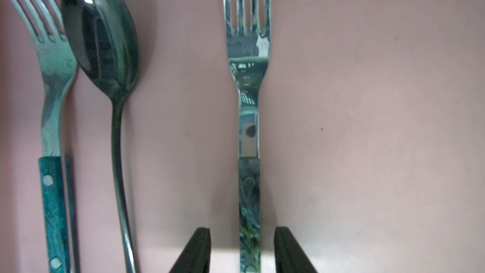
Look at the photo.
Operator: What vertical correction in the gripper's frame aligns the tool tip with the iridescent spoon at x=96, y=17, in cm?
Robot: up: 9.6 cm
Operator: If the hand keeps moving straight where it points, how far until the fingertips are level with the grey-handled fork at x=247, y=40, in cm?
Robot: ~4.6 cm
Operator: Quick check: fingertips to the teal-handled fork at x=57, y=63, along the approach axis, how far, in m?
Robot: ~0.051 m
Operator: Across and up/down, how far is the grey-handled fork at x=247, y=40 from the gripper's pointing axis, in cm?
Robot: right: 0.3 cm / up: 8.7 cm
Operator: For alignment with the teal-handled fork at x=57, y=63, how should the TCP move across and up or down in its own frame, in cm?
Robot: left: 11.0 cm / up: 7.5 cm
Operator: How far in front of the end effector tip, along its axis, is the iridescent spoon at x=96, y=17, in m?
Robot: ~0.041 m
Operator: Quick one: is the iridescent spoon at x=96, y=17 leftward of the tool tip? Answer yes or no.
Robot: yes
